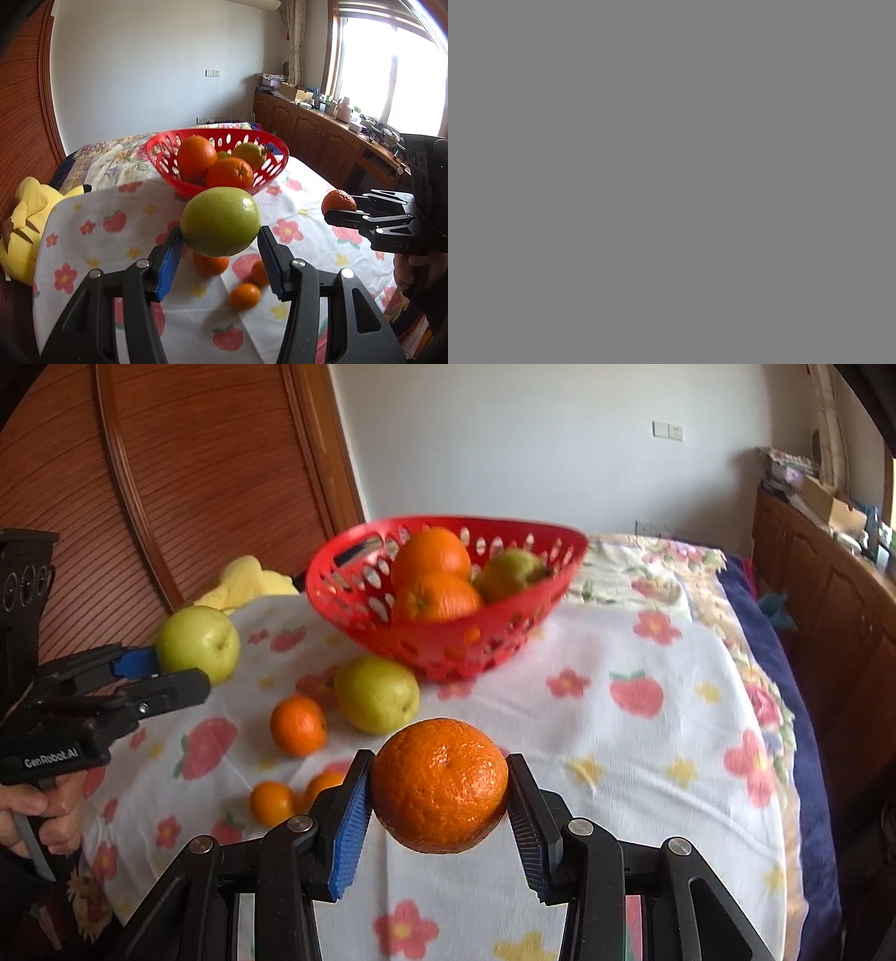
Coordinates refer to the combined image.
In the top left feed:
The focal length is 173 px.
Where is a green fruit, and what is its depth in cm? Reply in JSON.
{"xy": [249, 155], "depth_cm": 30.2}
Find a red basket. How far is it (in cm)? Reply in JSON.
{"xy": [168, 165], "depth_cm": 31.5}
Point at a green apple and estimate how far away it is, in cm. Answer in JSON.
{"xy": [220, 221], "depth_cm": 9.7}
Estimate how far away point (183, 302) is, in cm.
16.9
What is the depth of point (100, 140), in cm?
162.3
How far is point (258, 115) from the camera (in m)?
2.064
